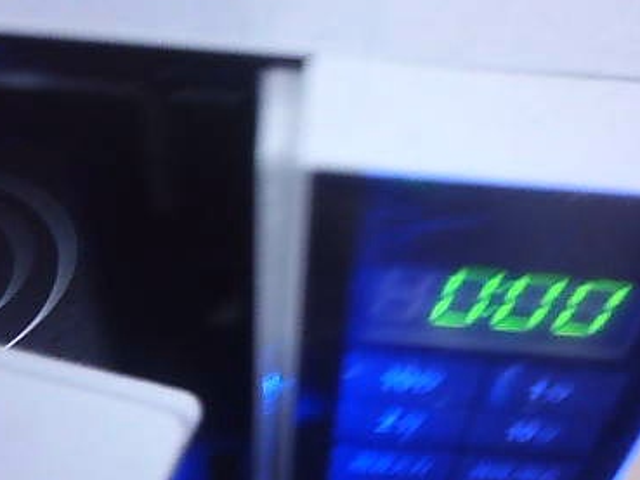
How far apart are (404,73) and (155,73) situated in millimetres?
46

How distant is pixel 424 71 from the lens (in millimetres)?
132

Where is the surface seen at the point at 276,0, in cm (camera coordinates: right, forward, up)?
(-0.8, 15.3, 4.5)

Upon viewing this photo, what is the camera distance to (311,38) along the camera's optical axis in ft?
0.469

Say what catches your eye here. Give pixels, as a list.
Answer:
- microwave [502,447]

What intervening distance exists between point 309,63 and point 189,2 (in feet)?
0.097

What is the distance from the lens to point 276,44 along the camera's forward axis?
0.463ft

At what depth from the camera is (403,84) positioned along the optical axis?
0.421 ft

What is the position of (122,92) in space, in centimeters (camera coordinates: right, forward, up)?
(-3.7, 15.1, 2.8)

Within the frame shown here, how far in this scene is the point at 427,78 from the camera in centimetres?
13.1

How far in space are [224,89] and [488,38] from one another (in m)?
0.049

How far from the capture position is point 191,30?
14.3 centimetres

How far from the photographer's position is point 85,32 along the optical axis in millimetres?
140

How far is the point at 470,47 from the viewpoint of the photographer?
0.144 metres
